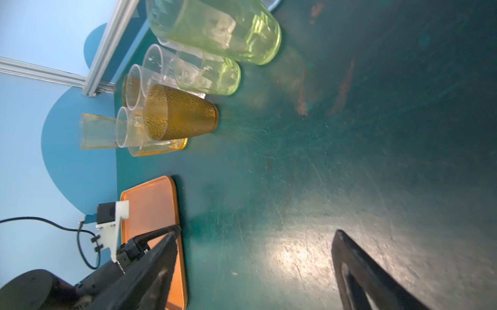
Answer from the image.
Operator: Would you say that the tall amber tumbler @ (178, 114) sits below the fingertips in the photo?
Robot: No.
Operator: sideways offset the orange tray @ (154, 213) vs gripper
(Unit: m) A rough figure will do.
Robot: Roughly 0.24 m left for the orange tray @ (154, 213).
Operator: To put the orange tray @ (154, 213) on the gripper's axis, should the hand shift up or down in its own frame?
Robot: In gripper coordinates, the vertical direction toward the orange tray @ (154, 213) is down.
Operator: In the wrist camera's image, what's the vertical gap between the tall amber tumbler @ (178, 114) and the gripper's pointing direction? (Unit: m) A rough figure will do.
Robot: That's 0.01 m up, gripper frame.
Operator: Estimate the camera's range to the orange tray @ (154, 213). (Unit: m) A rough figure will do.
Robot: Roughly 0.45 m.
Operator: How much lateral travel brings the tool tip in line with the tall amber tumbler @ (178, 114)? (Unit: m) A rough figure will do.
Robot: Looks like 0.09 m left.
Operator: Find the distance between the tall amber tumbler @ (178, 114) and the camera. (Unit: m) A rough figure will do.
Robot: 0.24 m.
